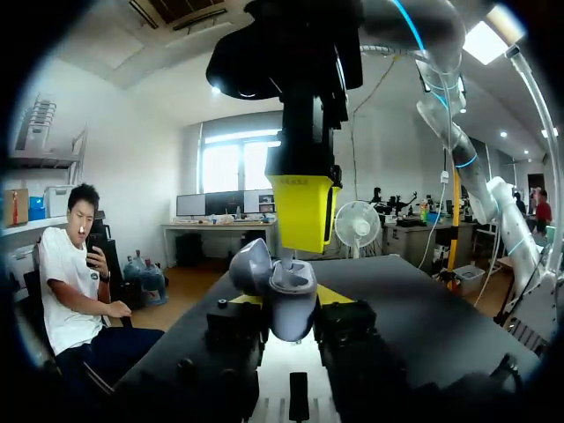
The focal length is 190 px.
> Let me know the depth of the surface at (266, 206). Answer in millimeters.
Looks like 2606 millimeters.
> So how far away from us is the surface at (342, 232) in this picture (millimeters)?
About 1259 millimeters.
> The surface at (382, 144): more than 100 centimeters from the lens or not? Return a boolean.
true
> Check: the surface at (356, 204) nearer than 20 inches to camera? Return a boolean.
false
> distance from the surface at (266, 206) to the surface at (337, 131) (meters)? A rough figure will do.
Roughly 1.66 meters in a straight line.
